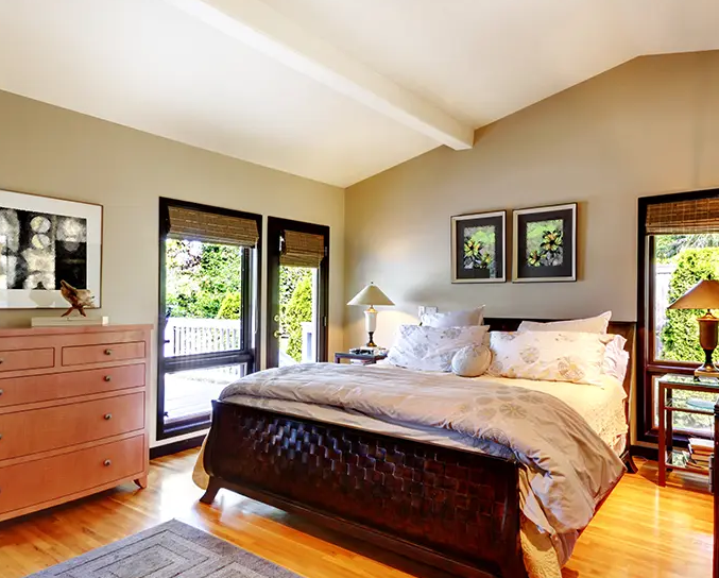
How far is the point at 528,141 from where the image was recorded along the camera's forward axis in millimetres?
4381

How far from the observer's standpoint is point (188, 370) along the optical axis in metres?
4.28

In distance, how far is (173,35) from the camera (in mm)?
2992

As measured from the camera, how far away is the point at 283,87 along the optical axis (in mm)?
3651

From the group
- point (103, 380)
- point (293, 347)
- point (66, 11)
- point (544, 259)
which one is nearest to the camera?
point (66, 11)

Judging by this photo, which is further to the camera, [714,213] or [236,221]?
[236,221]

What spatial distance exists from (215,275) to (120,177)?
109 centimetres

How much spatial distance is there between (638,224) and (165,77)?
11.6ft

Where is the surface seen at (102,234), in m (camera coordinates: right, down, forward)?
(-1.80, -0.38, 3.69)

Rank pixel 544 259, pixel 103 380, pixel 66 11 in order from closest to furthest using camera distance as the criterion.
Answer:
pixel 66 11 < pixel 103 380 < pixel 544 259

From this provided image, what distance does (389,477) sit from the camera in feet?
7.65

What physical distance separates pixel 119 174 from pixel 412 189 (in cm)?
265

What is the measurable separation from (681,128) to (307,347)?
3.82 metres

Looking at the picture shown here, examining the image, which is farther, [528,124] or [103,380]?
[528,124]

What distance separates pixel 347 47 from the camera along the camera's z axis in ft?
10.7

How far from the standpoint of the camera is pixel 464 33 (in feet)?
10.4

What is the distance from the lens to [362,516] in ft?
7.94

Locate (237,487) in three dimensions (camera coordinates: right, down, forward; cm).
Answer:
(-70, 114, 296)

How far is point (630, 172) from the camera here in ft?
12.7

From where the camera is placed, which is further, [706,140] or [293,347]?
[293,347]

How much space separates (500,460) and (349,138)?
3.36 metres

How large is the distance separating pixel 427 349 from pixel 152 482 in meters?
2.13

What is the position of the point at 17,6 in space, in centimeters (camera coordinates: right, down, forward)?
(-171, -141, 266)
